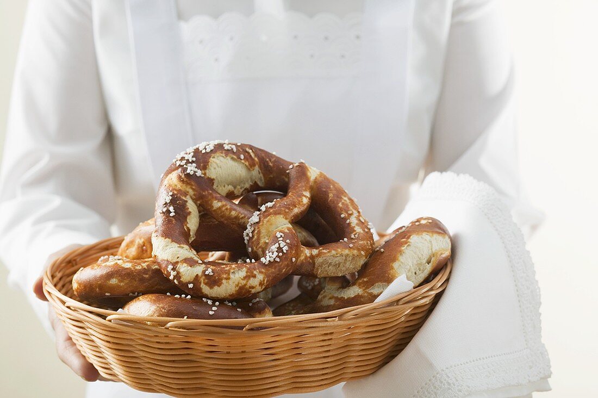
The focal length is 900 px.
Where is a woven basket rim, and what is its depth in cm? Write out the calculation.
Location: (219, 322)
Edge pixels: (46, 296), (441, 284)
Span in pixels = √((441 - 46)² + (296 - 284)²) = 395 px
True span ≈ 31.0 cm
Depth = focal length · true span / span in pixels = 900 · 31.0 / 395 = 70.6 cm
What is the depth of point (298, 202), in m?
0.793
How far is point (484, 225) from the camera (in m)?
0.850
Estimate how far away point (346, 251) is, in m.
0.784
